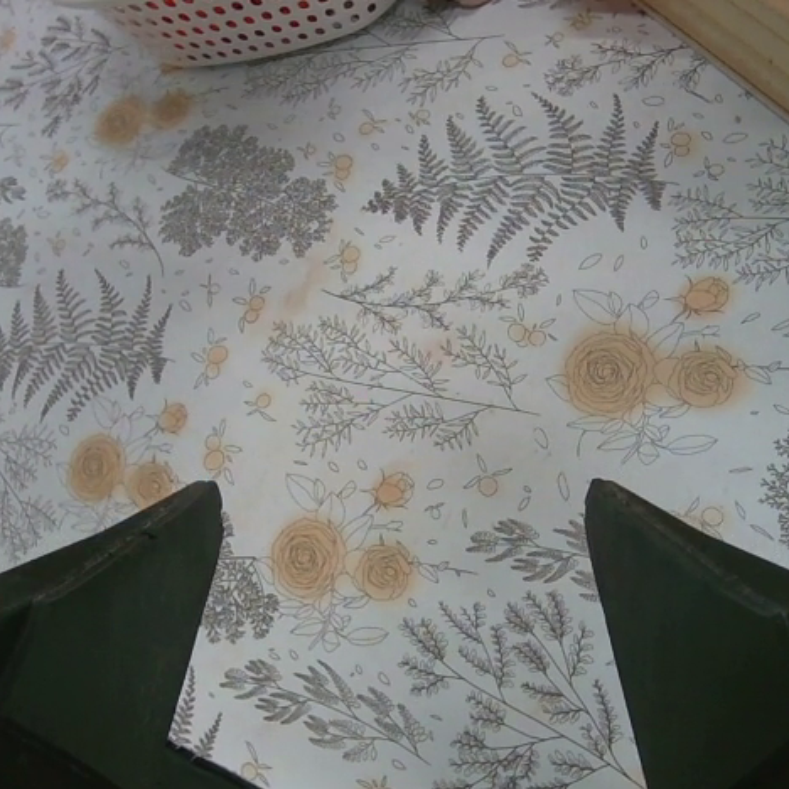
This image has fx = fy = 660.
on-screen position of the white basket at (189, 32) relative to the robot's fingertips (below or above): above
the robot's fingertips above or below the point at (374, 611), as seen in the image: above
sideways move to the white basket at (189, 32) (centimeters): left 12.9
